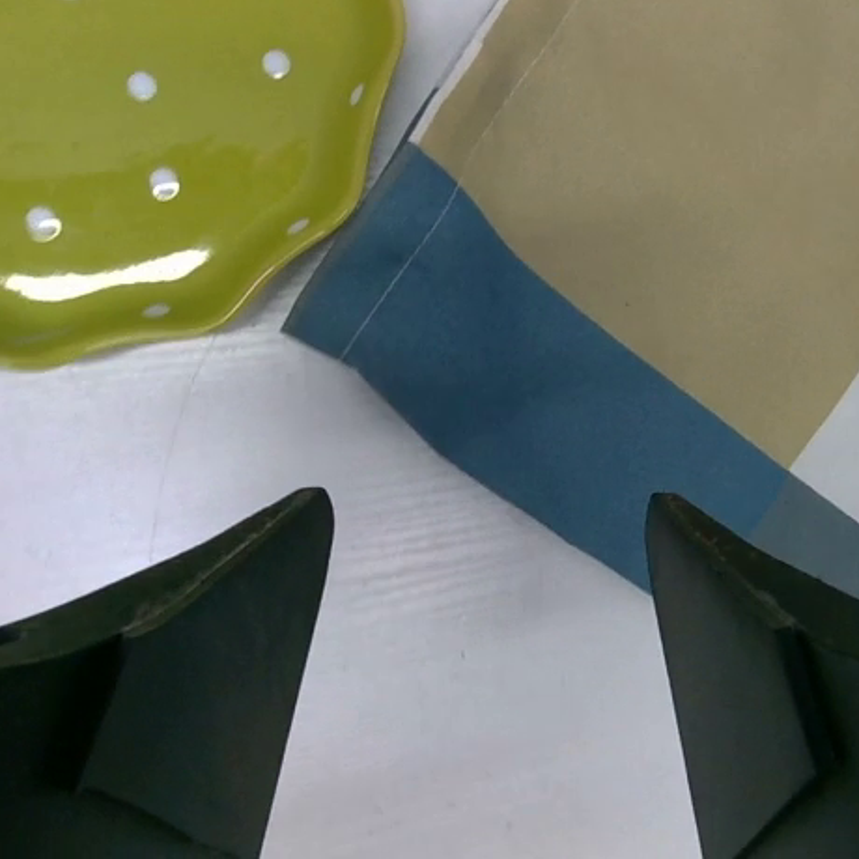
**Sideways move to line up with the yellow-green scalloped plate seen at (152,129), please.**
3.9 inches left.

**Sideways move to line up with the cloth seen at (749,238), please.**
3.4 inches right.

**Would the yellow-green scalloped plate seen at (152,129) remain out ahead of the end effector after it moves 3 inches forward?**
Yes.

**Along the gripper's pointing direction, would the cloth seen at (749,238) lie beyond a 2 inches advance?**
Yes.

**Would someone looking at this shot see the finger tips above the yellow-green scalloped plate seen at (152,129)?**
No.

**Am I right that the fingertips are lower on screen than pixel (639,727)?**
No.

